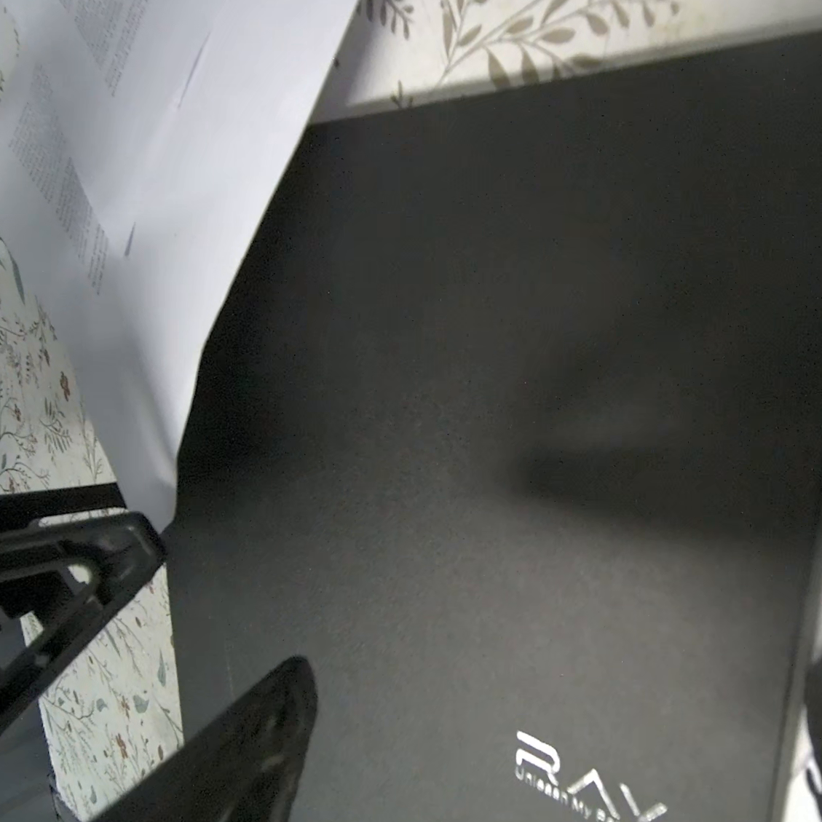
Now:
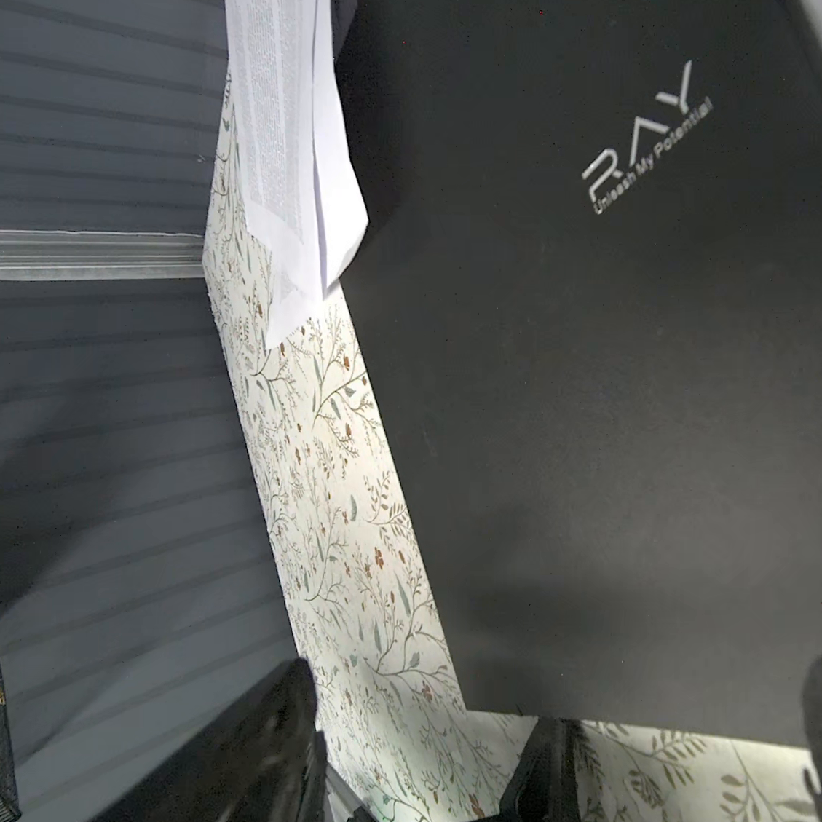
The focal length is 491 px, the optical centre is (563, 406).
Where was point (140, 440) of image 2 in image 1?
out of view
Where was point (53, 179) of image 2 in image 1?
out of view
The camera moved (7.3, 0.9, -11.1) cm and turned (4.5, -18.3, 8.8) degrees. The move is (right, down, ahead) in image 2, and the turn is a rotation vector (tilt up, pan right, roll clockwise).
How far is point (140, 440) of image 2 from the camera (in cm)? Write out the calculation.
Match in image 1: out of view, so can't triangulate
Estimated depth ≈ 69.1 cm
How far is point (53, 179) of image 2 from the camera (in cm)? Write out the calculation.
Match in image 1: out of view, so can't triangulate
Estimated depth ≈ 57.0 cm
